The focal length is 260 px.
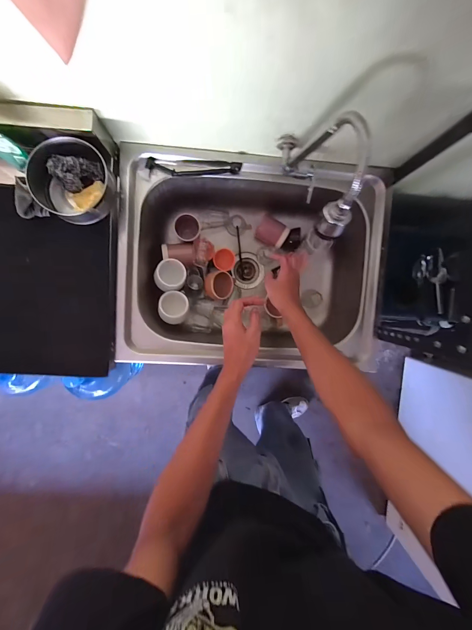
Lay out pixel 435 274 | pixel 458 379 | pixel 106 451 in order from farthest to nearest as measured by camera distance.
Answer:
1. pixel 106 451
2. pixel 458 379
3. pixel 435 274

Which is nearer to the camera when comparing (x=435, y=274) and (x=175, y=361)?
(x=175, y=361)

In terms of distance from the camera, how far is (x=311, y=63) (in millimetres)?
363

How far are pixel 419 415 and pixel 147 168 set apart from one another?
1.531m

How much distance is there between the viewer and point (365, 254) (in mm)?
649

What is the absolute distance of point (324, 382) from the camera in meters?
0.428

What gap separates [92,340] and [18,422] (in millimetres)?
1134

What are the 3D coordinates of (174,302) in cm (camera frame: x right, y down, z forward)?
(-15.5, -3.1, 67.3)

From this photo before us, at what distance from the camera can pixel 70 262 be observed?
0.685m

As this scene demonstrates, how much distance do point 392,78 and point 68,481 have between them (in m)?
2.052

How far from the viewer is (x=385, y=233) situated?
62.4 centimetres

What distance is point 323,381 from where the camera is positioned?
0.431 meters

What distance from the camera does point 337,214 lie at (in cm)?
40.8

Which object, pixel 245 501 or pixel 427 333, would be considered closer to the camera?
pixel 245 501

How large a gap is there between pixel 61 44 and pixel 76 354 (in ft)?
1.979

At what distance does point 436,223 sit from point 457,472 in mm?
1063

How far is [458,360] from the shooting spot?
1119mm

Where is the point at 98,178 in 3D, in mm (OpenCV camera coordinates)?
(-279, -277, 536)

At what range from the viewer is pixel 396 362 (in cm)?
148.1

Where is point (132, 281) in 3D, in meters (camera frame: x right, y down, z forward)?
(-0.236, -0.076, 0.606)

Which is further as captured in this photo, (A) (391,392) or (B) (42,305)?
(A) (391,392)

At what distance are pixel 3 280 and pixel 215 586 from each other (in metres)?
0.670

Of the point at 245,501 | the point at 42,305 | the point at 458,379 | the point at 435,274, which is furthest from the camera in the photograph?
the point at 458,379
